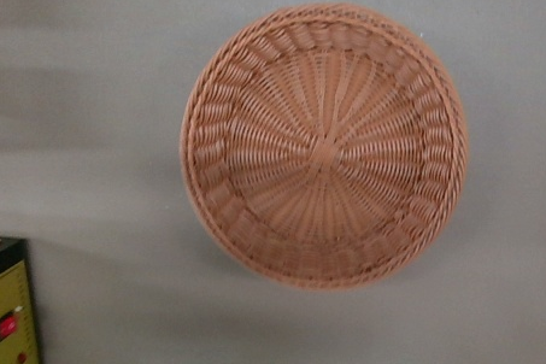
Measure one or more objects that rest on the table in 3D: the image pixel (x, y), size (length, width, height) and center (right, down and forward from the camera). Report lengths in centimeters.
- brown wicker basket: [323, 145]; [28.3, 28.0, 6.1]; [5.5, -2.9, 50.7] cm

